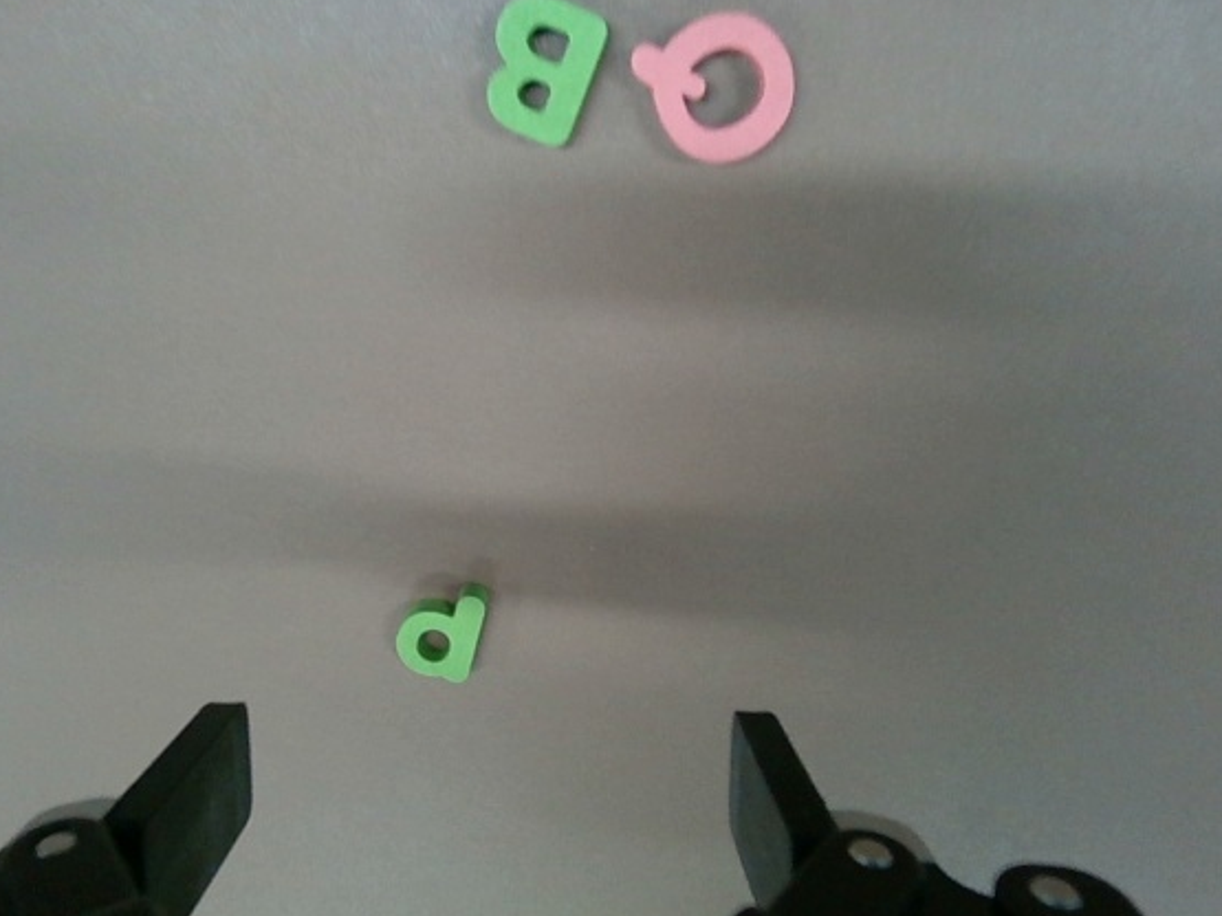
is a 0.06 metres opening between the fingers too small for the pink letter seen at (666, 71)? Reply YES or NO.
NO.
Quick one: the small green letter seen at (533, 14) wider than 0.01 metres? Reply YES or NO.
YES.
